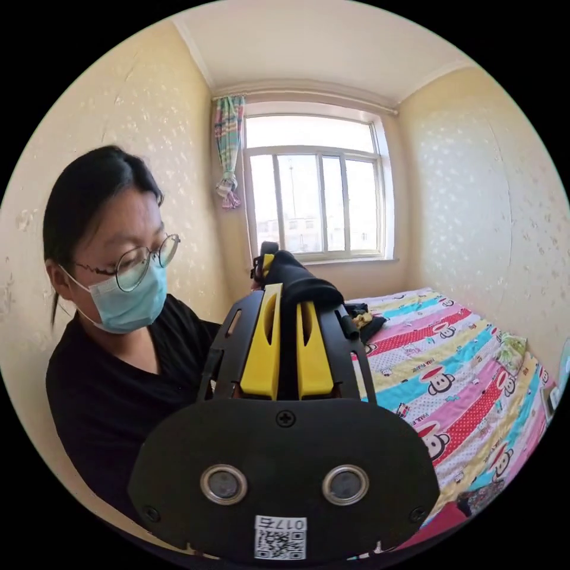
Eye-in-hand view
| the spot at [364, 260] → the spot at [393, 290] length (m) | 0.66 |
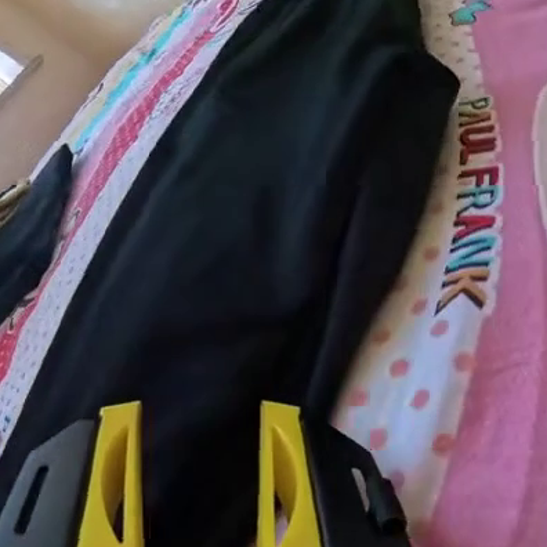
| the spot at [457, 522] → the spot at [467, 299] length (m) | 0.09 |
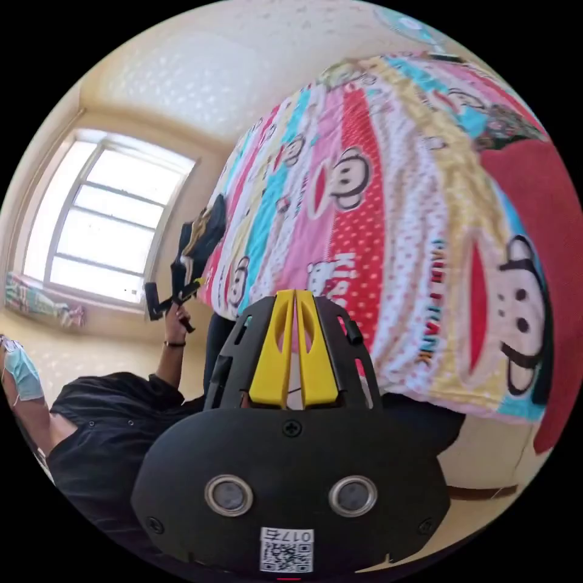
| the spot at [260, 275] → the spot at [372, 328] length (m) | 0.33 |
